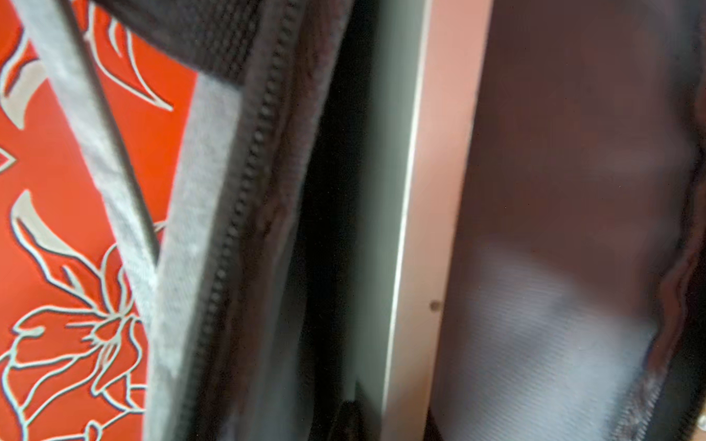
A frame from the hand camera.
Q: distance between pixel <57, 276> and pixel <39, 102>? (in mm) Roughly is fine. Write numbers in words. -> two hundred fifteen millimetres
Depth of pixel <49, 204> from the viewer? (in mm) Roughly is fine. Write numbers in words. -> five hundred eleven millimetres
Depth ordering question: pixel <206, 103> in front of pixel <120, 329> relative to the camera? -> yes
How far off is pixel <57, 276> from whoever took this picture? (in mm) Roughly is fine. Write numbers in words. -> five hundred thirty-two millimetres
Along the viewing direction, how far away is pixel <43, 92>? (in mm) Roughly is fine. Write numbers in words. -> four hundred eighty-two millimetres
